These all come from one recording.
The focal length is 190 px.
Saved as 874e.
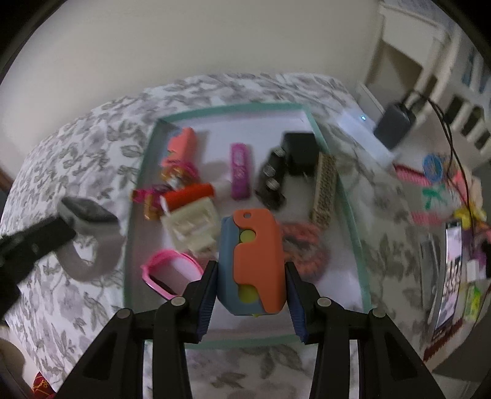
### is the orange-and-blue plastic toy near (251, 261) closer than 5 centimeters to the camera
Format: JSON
{"value": false}

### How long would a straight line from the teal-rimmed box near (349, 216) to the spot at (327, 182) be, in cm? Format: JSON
{"value_cm": 4.2}

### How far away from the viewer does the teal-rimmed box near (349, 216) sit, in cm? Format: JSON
{"value_cm": 17.6}

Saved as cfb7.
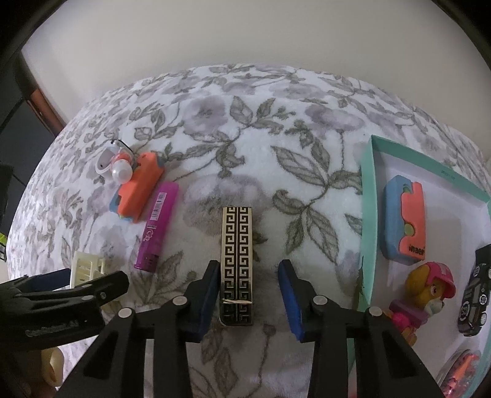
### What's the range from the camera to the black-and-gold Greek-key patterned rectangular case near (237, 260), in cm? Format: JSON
{"value_cm": 11.5}

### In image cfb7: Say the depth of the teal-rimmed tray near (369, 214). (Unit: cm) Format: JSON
{"value_cm": 11.6}

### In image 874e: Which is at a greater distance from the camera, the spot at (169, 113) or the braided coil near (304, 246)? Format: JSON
{"value": "spot at (169, 113)"}

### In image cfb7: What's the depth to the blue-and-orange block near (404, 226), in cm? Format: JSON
{"value_cm": 10.3}

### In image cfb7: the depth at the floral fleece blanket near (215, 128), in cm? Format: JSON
{"value_cm": 19.6}

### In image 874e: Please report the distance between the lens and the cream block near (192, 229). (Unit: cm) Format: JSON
{"value_cm": 17.0}

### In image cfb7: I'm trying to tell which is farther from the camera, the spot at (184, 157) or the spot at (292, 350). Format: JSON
{"value": "spot at (184, 157)"}

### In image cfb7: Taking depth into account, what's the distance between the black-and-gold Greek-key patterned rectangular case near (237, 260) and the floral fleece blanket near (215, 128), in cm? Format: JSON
{"value_cm": 15.4}

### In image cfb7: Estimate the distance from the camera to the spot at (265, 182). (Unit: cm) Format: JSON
{"value_cm": 15.7}

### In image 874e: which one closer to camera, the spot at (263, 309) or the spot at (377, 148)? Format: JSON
{"value": "spot at (263, 309)"}

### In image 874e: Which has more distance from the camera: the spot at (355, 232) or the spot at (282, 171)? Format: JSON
{"value": "spot at (282, 171)"}

